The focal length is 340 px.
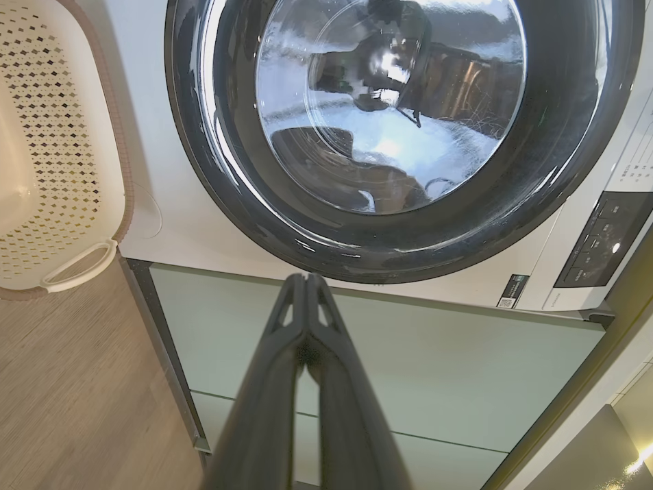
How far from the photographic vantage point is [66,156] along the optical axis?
0.418 metres

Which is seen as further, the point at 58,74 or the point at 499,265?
the point at 499,265

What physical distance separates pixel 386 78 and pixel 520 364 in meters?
0.507

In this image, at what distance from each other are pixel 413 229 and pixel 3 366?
2.044ft

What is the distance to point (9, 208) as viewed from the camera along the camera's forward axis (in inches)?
16.45

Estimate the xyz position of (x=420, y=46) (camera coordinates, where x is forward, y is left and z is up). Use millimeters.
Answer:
(380, -107, 226)

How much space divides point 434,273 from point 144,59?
1.480ft

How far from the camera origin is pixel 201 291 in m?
0.629

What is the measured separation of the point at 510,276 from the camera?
49.8cm

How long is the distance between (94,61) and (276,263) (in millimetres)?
366

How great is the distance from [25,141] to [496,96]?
592mm

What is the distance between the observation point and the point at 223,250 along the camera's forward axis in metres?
0.558

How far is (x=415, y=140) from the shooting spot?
0.425m

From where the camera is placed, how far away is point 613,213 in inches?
16.58

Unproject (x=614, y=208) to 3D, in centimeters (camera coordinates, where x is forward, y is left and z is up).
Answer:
(41.8, -35.2, 4.4)

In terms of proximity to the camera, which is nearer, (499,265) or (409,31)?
(409,31)

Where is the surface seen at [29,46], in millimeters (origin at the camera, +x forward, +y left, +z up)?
(348, 344, 230)

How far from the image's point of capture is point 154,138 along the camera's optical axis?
1.493ft

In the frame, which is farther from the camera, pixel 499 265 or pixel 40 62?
pixel 499 265

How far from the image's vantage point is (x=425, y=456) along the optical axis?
30.98 inches

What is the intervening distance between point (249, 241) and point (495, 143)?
370 millimetres
